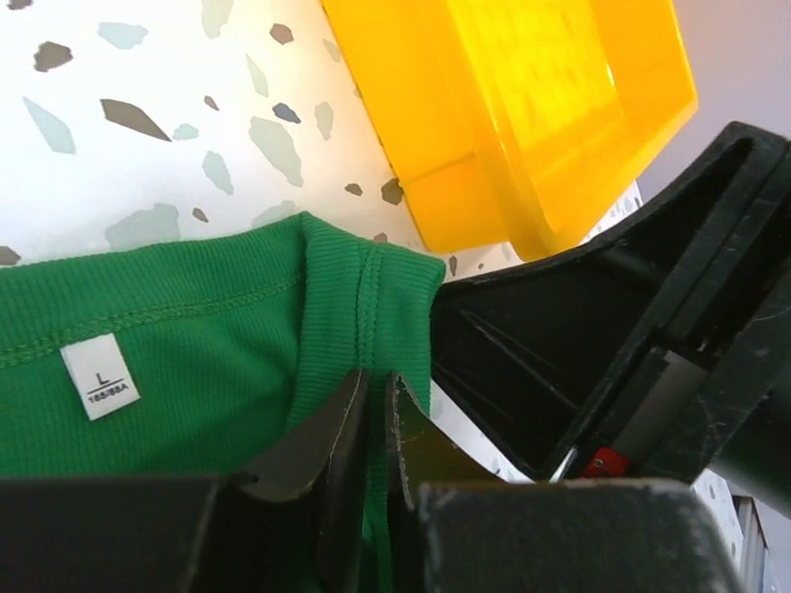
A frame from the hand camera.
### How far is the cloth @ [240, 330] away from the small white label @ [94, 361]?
3.9 centimetres

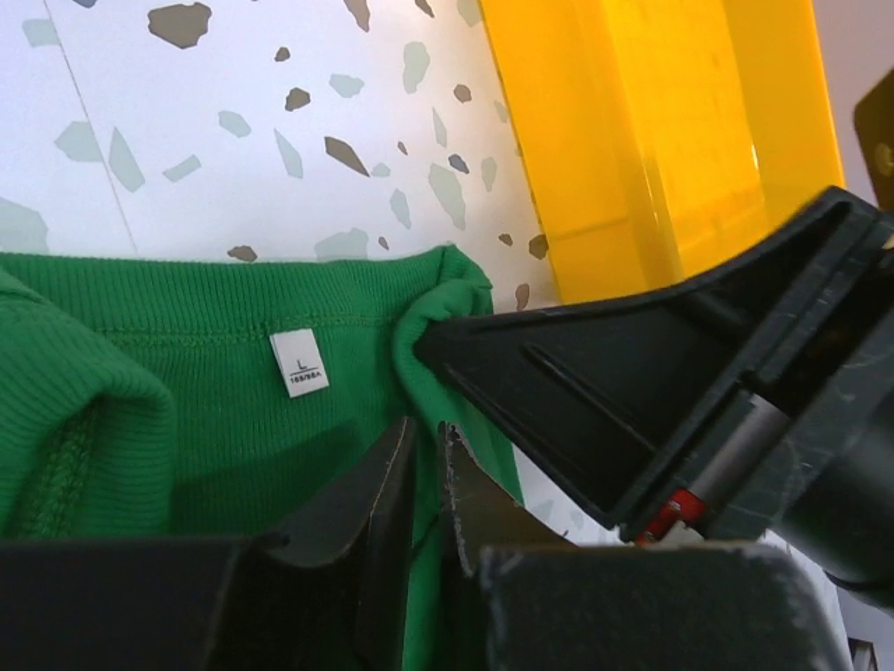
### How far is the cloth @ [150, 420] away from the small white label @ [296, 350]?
4.6 centimetres

